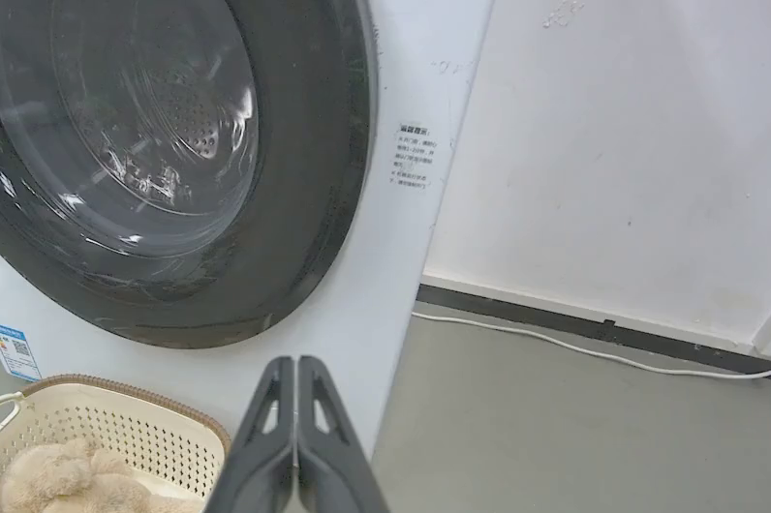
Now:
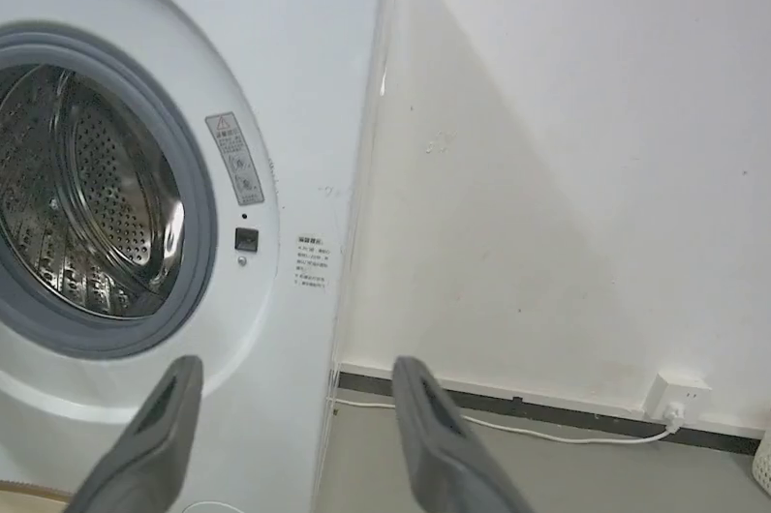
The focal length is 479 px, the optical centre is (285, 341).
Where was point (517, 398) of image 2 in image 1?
[609, 321]
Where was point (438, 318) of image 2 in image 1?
[531, 228]
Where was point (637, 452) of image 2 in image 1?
[737, 388]
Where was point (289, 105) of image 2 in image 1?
out of view
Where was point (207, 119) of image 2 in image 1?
out of view
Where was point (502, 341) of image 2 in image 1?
[602, 257]
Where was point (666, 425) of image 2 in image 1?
out of view
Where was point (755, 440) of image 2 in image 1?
out of view
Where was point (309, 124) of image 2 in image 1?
out of view
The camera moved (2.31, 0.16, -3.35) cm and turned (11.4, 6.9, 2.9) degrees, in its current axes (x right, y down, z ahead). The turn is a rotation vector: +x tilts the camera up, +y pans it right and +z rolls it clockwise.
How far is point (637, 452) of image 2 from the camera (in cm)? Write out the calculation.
Same point in image 1: (737, 388)
Lens distortion: too large to triangulate
Depth ~ 97.7 cm
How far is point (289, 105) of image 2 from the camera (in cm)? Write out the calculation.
Same point in image 1: out of view, so can't triangulate
Depth ~ 38.6 cm
